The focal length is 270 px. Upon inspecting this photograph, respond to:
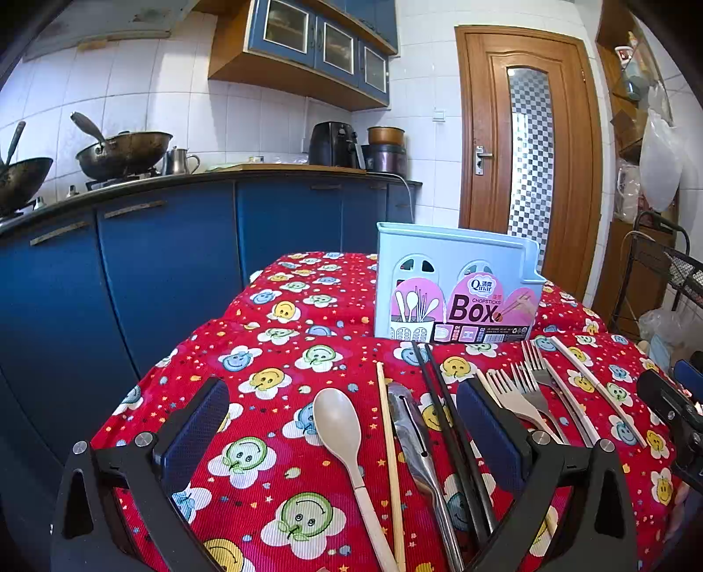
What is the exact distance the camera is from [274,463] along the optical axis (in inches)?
5.33

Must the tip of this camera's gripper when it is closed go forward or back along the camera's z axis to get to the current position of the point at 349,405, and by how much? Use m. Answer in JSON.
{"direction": "forward", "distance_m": 0.043}

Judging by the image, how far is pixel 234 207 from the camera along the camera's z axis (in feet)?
2.177

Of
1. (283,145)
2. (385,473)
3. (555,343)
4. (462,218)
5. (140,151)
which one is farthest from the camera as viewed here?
(462,218)

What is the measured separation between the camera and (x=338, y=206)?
3.314 ft

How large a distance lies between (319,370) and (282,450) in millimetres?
84

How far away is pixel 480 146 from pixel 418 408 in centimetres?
160.8

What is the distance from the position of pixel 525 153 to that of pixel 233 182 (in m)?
1.476

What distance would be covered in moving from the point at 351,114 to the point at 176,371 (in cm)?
199.2

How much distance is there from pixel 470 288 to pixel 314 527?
22.9cm

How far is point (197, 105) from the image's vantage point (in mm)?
819

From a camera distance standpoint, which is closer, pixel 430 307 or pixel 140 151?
pixel 430 307

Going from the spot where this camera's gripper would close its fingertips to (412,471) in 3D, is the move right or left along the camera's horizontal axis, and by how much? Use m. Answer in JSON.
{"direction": "right", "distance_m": 0.038}

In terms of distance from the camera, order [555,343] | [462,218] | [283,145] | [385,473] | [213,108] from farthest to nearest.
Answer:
[462,218]
[283,145]
[213,108]
[555,343]
[385,473]

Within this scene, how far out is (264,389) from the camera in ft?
0.640

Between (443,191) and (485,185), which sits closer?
(485,185)

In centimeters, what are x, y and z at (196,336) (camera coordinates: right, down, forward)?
(-15.6, 3.6, 25.2)

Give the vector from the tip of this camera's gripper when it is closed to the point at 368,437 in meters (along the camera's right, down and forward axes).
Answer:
(0.015, 0.051, 0.027)

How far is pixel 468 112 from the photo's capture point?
1188mm

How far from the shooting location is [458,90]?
1158 mm

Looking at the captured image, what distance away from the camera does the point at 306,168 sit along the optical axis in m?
0.787

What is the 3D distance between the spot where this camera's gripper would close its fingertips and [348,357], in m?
0.106

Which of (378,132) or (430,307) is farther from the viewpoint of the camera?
(378,132)

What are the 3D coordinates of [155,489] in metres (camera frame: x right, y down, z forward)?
(-0.046, 0.045, 0.041)

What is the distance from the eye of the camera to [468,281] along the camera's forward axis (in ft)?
0.773

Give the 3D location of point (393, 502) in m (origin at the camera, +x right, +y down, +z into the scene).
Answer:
(0.025, 0.104, 0.112)

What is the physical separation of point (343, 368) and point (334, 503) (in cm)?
12.0
